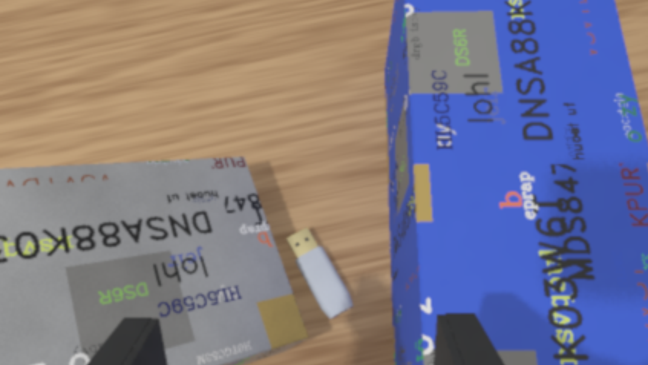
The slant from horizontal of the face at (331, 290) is 1°.
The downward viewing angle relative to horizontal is 67°.
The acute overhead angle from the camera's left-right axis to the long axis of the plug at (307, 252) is 61°.
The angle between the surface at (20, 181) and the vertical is 57°.
